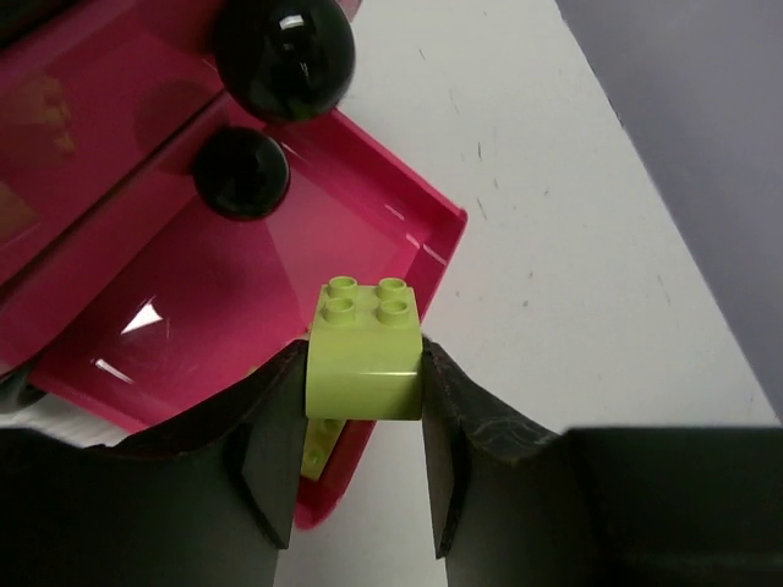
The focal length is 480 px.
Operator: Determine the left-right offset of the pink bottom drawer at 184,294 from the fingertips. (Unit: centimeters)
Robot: Roughly 8.7 centimeters left for the pink bottom drawer at 184,294.
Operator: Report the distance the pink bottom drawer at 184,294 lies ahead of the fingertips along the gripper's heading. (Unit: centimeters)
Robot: It's 5.9 centimeters.
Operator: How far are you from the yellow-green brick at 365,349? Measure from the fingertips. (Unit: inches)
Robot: 0.6 inches away.
